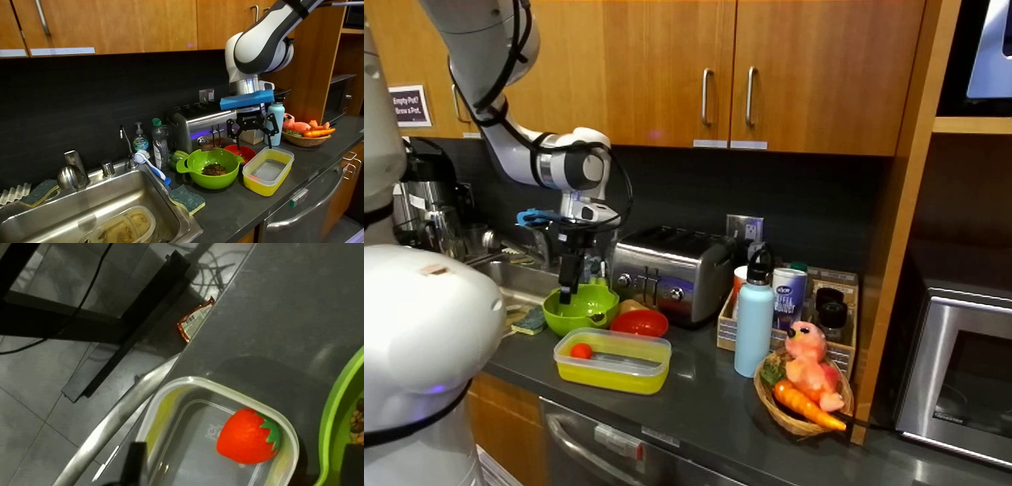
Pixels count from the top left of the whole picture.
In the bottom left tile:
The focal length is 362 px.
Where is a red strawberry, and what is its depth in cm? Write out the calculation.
Position in the image: (240, 440)
Endpoints: (223, 425), (276, 452)
Apparent size = sqrt((276 - 223)**2 + (452 - 425)**2) = 59 px
Real size ~ 4.5 cm
Depth = focal length * real size / apparent size = 362 * 4.5 / 59 = 27.6 cm
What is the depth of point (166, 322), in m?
1.202
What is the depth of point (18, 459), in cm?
140.6
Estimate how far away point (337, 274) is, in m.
0.283
